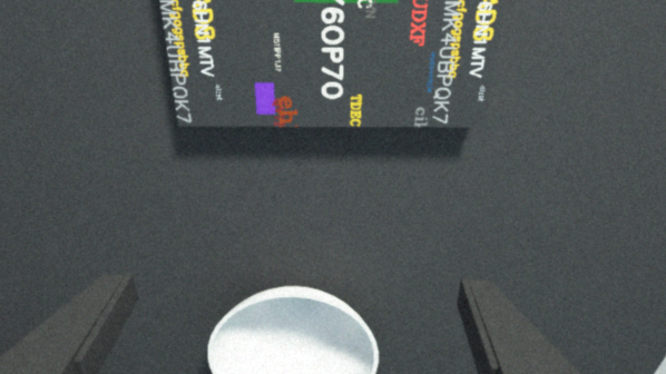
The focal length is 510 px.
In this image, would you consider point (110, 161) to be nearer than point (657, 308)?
Yes

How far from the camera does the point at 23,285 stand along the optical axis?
434 millimetres

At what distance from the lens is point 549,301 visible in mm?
445

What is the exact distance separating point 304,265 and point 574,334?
25.7 cm

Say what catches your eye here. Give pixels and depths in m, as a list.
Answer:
- bowl [293,343]: 0.462 m
- book [332,56]: 0.325 m

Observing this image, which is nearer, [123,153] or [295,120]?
[295,120]

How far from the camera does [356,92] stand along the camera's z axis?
0.336m

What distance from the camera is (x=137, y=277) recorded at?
43.1 cm

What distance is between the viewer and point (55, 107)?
1.176 feet

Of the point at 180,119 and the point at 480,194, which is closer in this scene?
the point at 180,119

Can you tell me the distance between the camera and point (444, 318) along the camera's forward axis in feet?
1.490

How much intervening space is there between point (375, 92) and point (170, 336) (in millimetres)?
296

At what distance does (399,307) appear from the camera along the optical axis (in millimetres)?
448

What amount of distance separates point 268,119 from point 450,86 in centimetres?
12.3

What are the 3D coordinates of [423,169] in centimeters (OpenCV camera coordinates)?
(6.9, -1.3, 38.3)

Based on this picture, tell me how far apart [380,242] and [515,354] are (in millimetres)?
310

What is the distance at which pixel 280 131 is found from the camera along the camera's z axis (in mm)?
368

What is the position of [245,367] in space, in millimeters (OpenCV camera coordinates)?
(-78, 162, 451)
